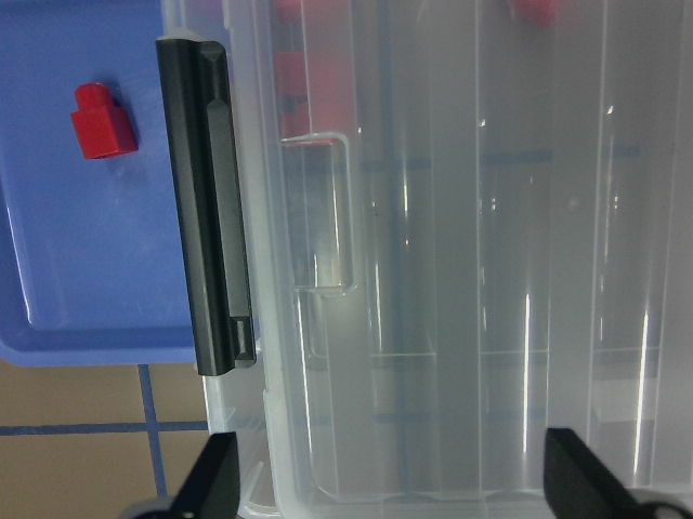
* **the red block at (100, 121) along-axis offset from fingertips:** 25.7 centimetres
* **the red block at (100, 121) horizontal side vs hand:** left
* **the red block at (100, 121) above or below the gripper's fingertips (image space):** above
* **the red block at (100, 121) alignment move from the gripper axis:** left 21.4 centimetres and up 14.1 centimetres
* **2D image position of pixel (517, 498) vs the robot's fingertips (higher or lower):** lower
